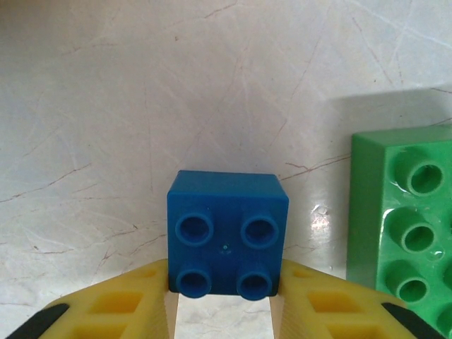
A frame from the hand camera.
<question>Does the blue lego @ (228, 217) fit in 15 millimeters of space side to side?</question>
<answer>no</answer>
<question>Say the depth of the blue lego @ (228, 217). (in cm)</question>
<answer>Roughly 7.3 centimeters from the viewpoint.</answer>
